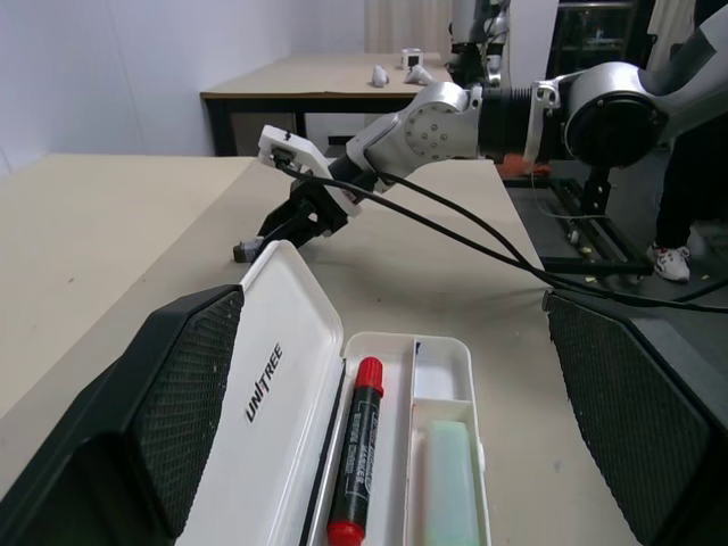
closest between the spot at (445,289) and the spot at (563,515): The spot at (563,515)
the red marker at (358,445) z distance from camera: 24.5 cm
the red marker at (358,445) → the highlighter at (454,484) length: 5.4 cm
